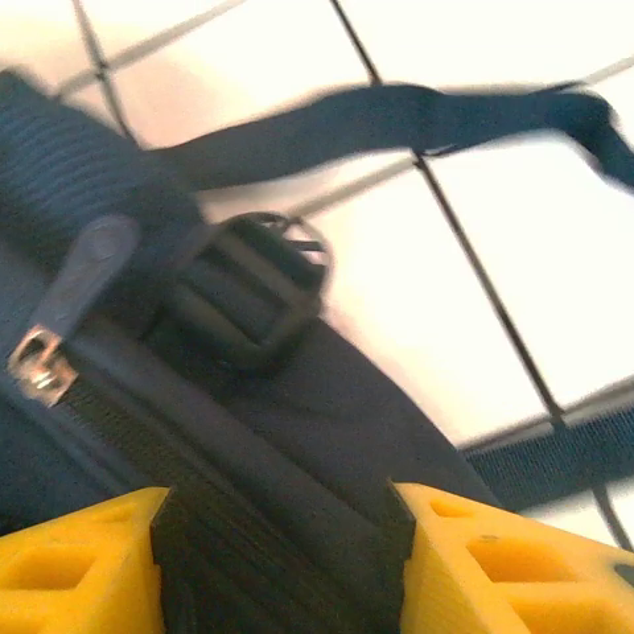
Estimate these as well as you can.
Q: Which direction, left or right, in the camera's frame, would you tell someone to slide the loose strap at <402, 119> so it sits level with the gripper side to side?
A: left
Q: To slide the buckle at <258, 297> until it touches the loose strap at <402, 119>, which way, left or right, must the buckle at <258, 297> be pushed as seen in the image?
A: right
